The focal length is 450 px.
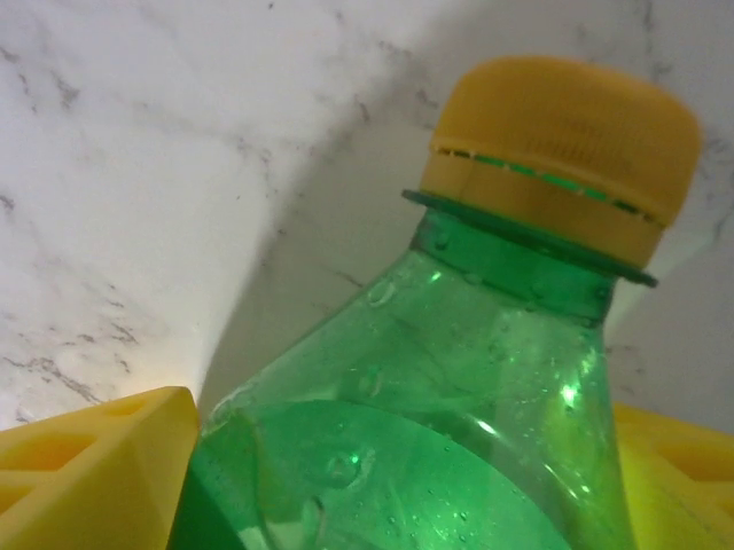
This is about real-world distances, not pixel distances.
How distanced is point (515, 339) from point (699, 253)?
5.6cm

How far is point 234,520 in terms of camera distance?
0.068 metres

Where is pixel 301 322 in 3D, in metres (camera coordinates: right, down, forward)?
(-0.013, 0.010, 0.091)

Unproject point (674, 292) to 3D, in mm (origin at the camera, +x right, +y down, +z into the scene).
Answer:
(66, 4, 95)

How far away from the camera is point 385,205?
0.087 m

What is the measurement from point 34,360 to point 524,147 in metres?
0.099

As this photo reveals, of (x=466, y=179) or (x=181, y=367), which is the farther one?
(x=181, y=367)

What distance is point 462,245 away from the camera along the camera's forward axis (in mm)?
69

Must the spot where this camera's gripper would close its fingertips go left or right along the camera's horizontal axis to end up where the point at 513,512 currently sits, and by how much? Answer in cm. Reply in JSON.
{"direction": "right", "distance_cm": 1.9}

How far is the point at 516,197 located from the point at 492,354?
2.3 centimetres

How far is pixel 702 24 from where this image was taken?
8.3 centimetres

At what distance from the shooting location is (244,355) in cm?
9.1

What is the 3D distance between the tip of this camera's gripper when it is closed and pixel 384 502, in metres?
0.034

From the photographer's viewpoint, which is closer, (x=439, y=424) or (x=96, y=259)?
(x=439, y=424)

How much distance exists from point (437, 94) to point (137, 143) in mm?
56

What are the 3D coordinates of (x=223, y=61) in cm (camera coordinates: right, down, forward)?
(-2.5, -3.8, 7.9)

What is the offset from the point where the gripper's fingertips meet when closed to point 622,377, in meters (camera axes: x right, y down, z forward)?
(0.056, -0.007, 0.003)

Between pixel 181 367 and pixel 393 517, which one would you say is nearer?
pixel 393 517

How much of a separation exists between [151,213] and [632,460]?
91mm

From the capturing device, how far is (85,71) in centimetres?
7.8

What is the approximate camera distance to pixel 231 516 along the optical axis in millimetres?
68

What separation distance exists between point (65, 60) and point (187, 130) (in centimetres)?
2.3

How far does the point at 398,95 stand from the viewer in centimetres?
8.3

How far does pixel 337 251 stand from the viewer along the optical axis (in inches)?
3.47
